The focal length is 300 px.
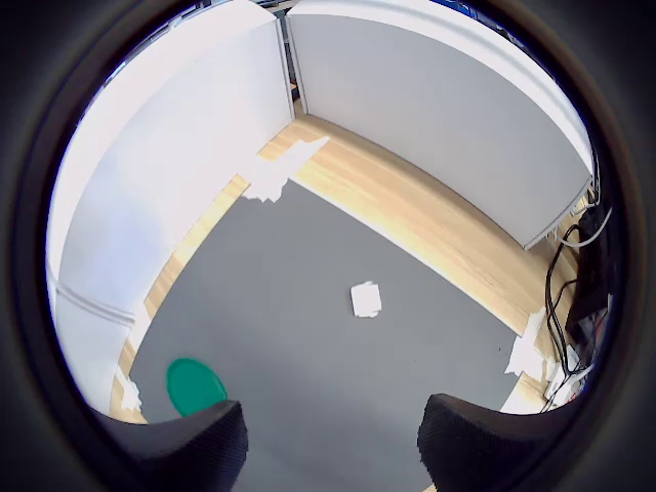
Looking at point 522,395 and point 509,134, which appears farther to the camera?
point 522,395

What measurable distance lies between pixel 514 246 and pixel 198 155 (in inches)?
14.47

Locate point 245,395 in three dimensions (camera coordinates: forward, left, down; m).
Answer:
(0.239, 0.084, 0.138)

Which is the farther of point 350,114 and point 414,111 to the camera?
point 350,114

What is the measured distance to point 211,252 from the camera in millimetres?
294

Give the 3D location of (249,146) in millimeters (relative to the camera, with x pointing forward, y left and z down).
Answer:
(315, 98, -130)

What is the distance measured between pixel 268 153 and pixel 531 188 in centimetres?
31.0

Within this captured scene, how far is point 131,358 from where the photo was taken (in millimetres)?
252

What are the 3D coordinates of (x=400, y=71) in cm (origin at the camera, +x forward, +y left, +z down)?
(19.4, -6.2, -16.3)

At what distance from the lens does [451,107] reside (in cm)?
19.5

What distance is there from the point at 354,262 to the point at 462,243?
4.69 inches

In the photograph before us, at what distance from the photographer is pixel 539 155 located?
0.151 metres

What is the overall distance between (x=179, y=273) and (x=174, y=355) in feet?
0.321

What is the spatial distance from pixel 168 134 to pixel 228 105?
0.075 m

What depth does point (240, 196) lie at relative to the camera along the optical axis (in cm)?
31.5

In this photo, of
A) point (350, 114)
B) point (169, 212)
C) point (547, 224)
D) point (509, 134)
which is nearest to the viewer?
point (509, 134)

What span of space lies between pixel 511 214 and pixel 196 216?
0.360m

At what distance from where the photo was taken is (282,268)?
0.926ft

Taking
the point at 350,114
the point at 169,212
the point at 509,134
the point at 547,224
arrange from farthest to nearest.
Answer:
1. the point at 350,114
2. the point at 169,212
3. the point at 547,224
4. the point at 509,134

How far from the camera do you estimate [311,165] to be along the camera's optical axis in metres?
0.323

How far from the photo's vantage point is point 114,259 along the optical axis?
20.3cm

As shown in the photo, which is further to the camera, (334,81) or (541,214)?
(334,81)

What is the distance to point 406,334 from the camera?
0.252 metres
